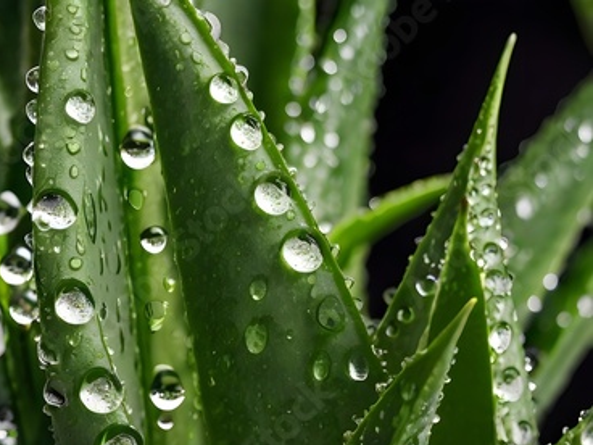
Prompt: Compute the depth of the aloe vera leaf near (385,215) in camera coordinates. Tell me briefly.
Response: 15.1 cm or so.

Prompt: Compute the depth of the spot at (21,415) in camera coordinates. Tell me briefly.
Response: Around 13.3 cm.

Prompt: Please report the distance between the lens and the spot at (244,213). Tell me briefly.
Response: Roughly 11.6 cm from the viewpoint.

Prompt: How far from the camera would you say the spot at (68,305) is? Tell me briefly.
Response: 10.8 cm, roughly.

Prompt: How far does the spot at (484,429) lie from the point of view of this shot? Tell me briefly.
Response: Depth: 12.4 cm.

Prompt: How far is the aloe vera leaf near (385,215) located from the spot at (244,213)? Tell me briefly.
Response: Looks like 3.8 cm.

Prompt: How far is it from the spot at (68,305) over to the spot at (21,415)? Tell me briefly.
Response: approx 2.8 cm

